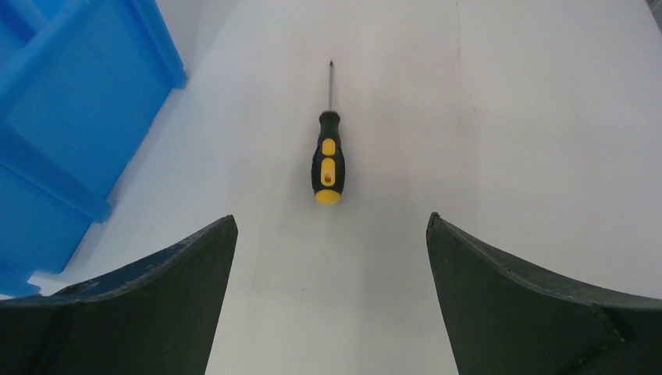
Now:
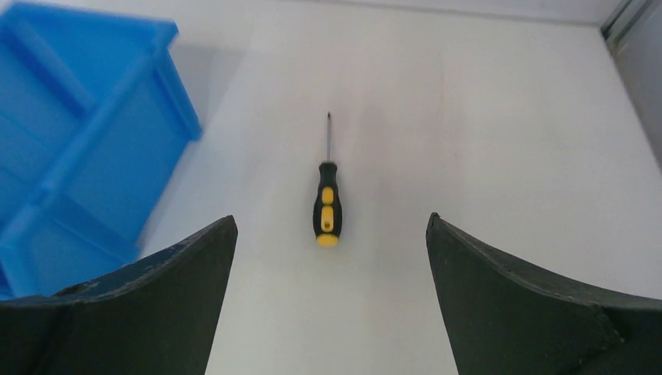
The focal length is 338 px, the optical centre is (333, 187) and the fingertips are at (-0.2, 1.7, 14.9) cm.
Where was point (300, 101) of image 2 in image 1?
[299, 48]
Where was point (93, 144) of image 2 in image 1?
[41, 67]
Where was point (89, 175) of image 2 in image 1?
[39, 107]
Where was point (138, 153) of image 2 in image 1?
[107, 92]
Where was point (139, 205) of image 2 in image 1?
[110, 155]
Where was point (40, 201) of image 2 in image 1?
out of view
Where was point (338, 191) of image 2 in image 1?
[341, 142]
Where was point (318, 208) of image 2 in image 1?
[317, 161]
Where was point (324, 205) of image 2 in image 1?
[324, 158]
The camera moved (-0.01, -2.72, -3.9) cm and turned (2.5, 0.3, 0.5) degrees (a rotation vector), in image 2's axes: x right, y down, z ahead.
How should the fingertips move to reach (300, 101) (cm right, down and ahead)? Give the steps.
Match in image 1: (299, 48)
Lens distortion: small
Without the rotation = (299, 48) rotated by (-2.5, -0.3, -0.5) degrees = (297, 65)
Disparity in y = 65 − 101 = -36 px
Pixels from centre = 65 − 187 = -122 px
Depth = (focal length × move down − pixels from centre × move ahead) ÷ disparity = (338 × (-2.72) − (-122) × (-3.9)) ÷ (-36) = (-919.36 − 475.8) ÷ (-36) = -1395.16 ÷ (-36) = 38.8 cm
Right of the camera = (x − centre x) × depth ÷ focal length = (300 − 333) × 38.8 ÷ 338 = -3.8 cm
Down from the camera = (y − centre y) × depth ÷ focal length = (101 − 187) × 38.8 ÷ 338 = -9.9 cm
Offset = (right, down, depth) − fingertips = (-3.8, -9.9, 38.8) − (-0.2, 1.7, 14.9) = (-3.6, -11.6, 23.9) cm
Would closing now pinch that exact spot? no
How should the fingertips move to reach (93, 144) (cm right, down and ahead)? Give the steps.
Match in image 1: (41, 67)
Lens distortion: small
Without the rotation = (41, 67) rotated by (-2.5, -0.3, -0.5) degrees = (41, 85)
Disparity in y = 85 − 144 = -59 px
Pixels from centre = 85 − 187 = -102 px
Depth = (focal length × move down − pixels from centre × move ahead) ÷ disparity = (338 × (-2.72) − (-102) × (-3.9)) ÷ (-59) = (-919.36 − 397.8) ÷ (-59) = -1317.16 ÷ (-59) = 22.3 cm
Right of the camera ≈ -16.1 cm
Down from the camera ≈ -2.9 cm
Offset = (right, down, depth) − fingertips = (-16.1, -2.9, 22.3) − (-0.2, 1.7, 14.9) = (-15.9, -4.6, 7.4) cm
Would closing now pinch that exact spot? no
